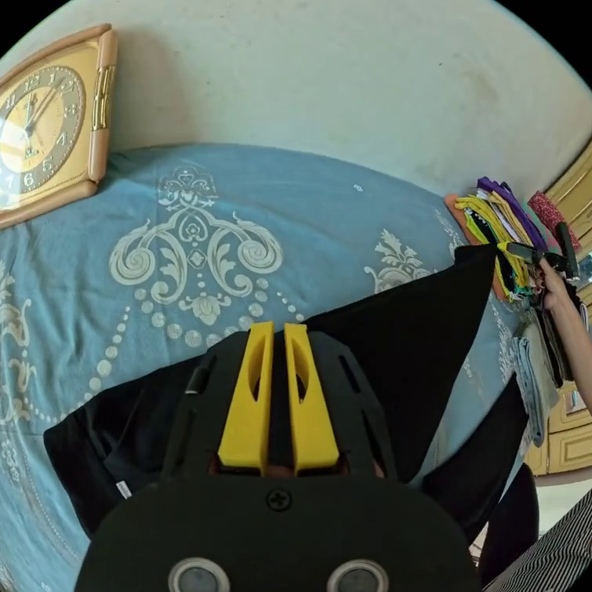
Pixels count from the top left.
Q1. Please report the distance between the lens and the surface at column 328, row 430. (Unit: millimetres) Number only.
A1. 64

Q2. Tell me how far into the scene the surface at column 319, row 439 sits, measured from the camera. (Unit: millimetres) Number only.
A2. 61

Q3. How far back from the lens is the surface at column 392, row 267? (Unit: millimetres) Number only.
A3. 384

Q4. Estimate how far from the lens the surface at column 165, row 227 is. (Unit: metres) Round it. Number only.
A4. 0.27

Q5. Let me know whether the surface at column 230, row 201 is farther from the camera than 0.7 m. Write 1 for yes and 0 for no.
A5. 0

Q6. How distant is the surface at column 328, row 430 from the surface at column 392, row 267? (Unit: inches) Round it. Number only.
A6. 15

